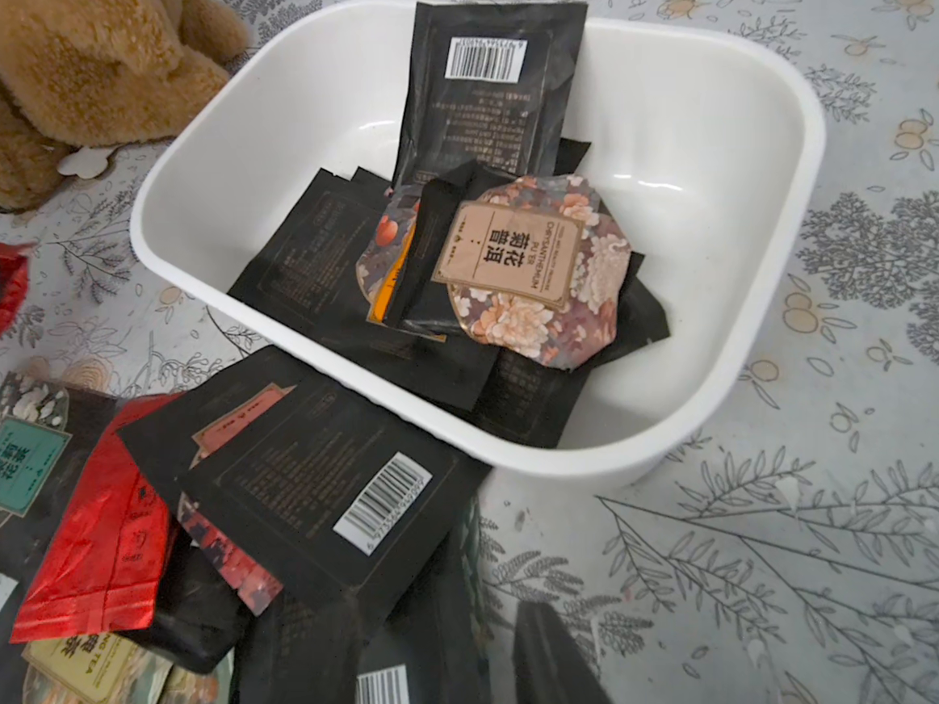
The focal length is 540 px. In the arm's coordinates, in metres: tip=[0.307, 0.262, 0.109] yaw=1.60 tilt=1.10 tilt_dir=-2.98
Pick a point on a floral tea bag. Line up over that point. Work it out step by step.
Floral tea bag: pixel (533, 266)
Spot straight below the gripper: (516, 678)
Offset right in the picture: about 0.021 m
Offset up in the picture: about 0.116 m
Picture right, in the arm's axes = (cos(yaw), sin(yaw)) = (cos(1.60), sin(1.60)) = (-0.029, 1.000)
Picture up, in the arm's axes = (-sin(yaw), cos(yaw)) = (-1.000, -0.029)
Move = offset right * picture right + offset up * picture up = 0.021 * (-0.029, 1.000) + 0.116 * (-1.000, -0.029) = (-0.117, 0.018) m
Goal = tip + move = (0.307, 0.262) + (-0.117, 0.018) = (0.190, 0.280) m
Length of the move = sqrt((-0.117)^2 + 0.018^2) = 0.118 m
Lined up before the move (within 0.02 m)? 0.118 >= 0.02, so no
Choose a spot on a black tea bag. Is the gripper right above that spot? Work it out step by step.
Black tea bag: pixel (494, 82)
Spot straight below the gripper: (516, 678)
Offset right in the picture: about 0.016 m (measured parallel to the ground, though from here the point appears left of the landing spot)
Offset up in the picture: about 0.197 m
Picture right, in the arm's axes = (cos(yaw), sin(yaw)) = (cos(1.60), sin(1.60)) = (-0.029, 1.000)
Picture up, in the arm's axes = (-sin(yaw), cos(yaw)) = (-1.000, -0.029)
Move = offset right * picture right + offset up * picture up = 0.016 * (-0.029, 1.000) + 0.197 * (-1.000, -0.029) = (-0.197, 0.010) m
Goal = tip + move = (0.307, 0.262) + (-0.197, 0.010) = (0.110, 0.272) m
Length of the move = sqrt((-0.197)^2 + 0.010^2) = 0.197 m
Lined up (within 0.02 m)? 0.197 >= 0.02, so no
